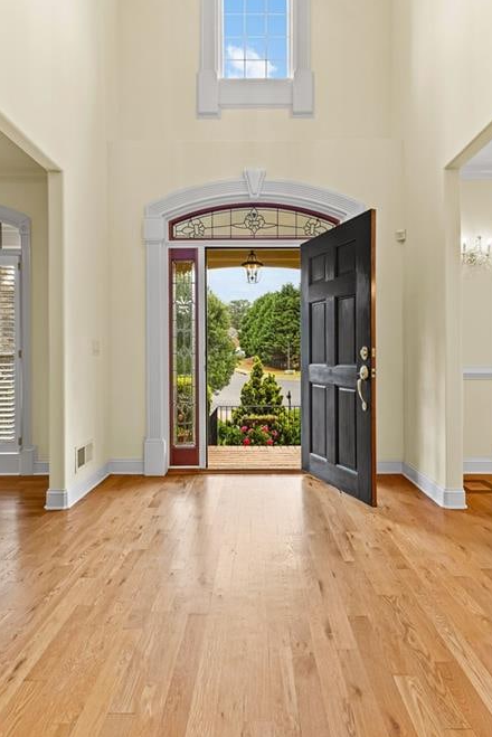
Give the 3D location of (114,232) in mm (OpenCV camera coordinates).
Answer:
(-1312, -1363, 6062)

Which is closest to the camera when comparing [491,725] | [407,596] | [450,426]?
[491,725]

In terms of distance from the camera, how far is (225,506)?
485cm

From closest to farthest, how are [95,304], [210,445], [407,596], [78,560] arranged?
[407,596] < [78,560] < [95,304] < [210,445]

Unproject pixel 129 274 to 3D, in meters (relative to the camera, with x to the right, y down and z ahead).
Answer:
(-1.16, -0.94, 6.06)

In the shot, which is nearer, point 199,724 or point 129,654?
point 199,724

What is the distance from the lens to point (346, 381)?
17.0ft

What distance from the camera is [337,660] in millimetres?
2418

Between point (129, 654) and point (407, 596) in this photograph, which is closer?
point (129, 654)

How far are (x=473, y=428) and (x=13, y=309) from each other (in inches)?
184

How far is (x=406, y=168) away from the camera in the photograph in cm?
581

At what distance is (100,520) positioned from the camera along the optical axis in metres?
4.44

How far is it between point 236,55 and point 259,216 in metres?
1.73

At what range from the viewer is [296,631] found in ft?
8.77

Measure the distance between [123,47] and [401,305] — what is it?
3850mm

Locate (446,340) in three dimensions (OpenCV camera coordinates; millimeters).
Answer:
(1561, -218, 4691)

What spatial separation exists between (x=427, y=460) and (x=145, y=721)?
12.1ft

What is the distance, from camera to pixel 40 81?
423 centimetres

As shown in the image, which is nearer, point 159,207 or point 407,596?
point 407,596

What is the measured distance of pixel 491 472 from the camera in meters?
5.93

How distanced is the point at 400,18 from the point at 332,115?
1.09 meters

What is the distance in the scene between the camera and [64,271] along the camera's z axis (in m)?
4.76

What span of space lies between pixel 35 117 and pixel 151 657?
137 inches
